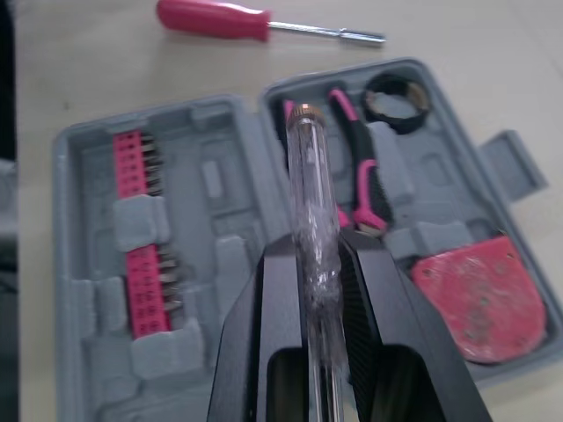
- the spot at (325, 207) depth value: 100 mm
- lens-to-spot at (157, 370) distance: 167 mm
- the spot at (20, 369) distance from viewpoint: 178 mm
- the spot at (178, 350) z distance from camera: 171 mm
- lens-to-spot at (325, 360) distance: 79 mm
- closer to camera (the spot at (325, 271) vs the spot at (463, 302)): the spot at (325, 271)
